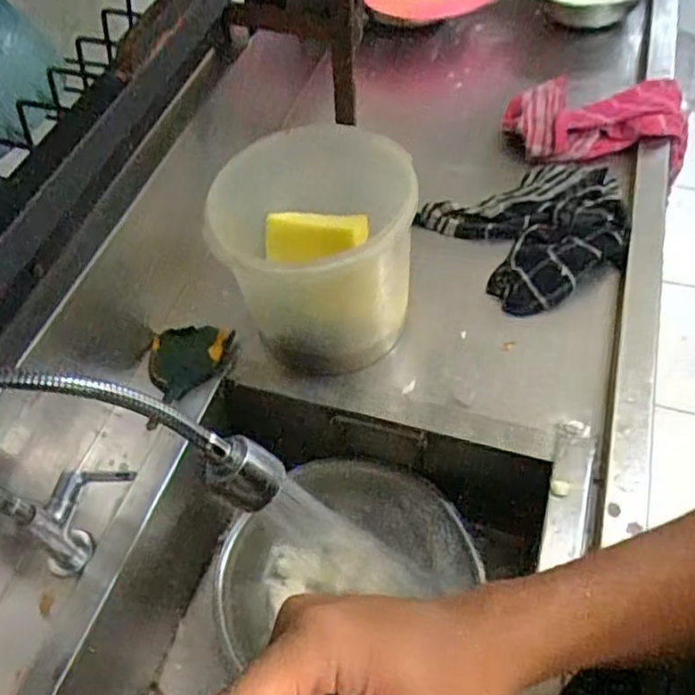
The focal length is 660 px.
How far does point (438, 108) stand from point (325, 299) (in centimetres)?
63.6

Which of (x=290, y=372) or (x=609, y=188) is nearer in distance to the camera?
(x=290, y=372)

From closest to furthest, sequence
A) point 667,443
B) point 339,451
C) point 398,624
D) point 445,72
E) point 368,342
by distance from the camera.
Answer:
1. point 398,624
2. point 368,342
3. point 339,451
4. point 445,72
5. point 667,443

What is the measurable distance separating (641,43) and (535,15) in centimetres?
20.2

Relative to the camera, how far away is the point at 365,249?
60.4 centimetres

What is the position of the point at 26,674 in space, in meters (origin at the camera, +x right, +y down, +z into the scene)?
(-0.289, 0.295, 0.596)

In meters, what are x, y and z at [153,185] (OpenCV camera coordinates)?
(-0.230, -0.192, 0.773)

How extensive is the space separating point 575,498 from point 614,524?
0.04 meters

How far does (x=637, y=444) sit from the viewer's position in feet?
2.12

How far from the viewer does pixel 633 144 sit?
89.0cm

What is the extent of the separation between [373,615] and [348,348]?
17.82 inches

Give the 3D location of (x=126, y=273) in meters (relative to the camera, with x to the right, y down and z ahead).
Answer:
(-0.261, -0.088, 0.772)

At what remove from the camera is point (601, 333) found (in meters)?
0.73

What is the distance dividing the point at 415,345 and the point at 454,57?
58.5 centimetres

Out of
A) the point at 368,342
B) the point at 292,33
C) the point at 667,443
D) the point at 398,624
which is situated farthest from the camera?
the point at 667,443

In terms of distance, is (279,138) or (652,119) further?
(652,119)

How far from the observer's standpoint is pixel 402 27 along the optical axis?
3.664 ft

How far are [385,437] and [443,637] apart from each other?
1.485 ft

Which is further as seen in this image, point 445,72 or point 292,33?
point 445,72

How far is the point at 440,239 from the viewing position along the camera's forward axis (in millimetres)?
851

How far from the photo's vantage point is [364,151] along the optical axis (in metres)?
0.73

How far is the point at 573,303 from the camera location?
0.76 m

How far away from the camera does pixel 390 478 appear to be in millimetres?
787
